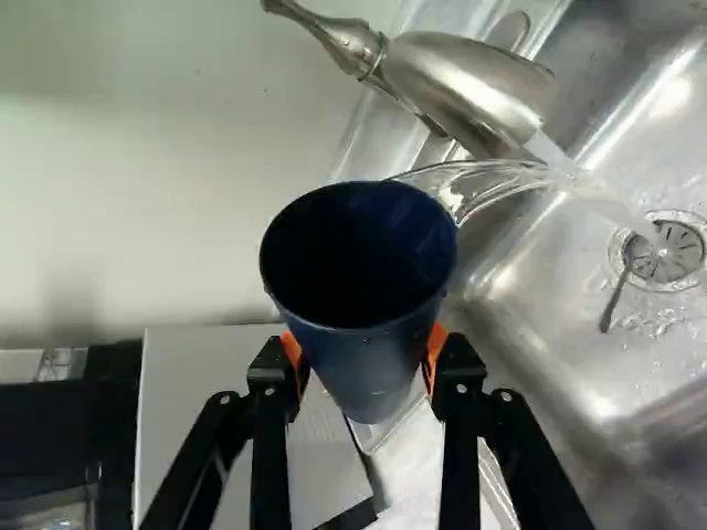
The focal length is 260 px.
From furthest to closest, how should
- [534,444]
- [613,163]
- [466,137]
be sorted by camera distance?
1. [613,163]
2. [466,137]
3. [534,444]

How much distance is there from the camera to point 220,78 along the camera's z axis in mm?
318

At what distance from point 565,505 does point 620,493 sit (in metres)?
0.36

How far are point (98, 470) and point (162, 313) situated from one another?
10.91 inches

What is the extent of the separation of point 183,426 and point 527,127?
19.01 inches

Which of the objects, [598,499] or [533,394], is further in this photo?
[533,394]

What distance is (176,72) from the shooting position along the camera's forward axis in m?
0.30

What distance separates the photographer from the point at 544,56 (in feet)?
0.99

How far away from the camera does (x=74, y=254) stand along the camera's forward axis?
37.6 centimetres

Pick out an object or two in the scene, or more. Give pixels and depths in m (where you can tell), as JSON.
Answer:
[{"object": "cup", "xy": [365, 381]}, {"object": "faucet", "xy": [464, 88], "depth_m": 0.138}, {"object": "drain", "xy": [663, 252], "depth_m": 0.352}]

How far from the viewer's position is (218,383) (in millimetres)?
416

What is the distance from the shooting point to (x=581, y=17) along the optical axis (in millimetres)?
285

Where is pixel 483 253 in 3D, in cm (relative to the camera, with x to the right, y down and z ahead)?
(22.6, -4.4, 50.1)

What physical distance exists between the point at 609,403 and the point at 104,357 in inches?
29.47

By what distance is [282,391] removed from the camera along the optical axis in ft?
0.41

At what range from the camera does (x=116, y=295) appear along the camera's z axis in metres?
0.45

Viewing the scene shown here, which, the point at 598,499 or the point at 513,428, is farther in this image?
the point at 598,499

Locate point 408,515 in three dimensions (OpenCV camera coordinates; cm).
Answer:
(6.5, 35.4, 38.9)
